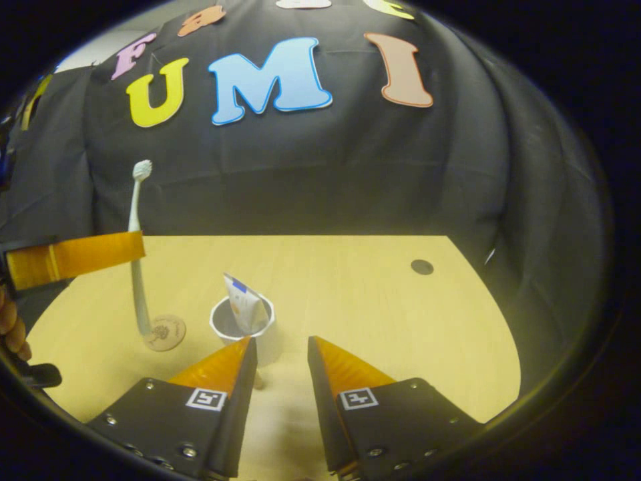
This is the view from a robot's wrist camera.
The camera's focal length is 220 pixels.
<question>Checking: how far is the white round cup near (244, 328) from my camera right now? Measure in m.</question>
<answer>0.184</answer>
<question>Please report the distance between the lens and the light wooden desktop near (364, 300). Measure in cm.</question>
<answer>34.5</answer>
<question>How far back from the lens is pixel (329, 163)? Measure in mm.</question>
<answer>501</answer>
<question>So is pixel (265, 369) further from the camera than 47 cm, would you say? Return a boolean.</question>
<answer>False</answer>
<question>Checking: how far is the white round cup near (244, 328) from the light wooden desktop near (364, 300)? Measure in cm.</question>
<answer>22.0</answer>
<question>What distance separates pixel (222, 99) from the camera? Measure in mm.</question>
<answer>430</answer>
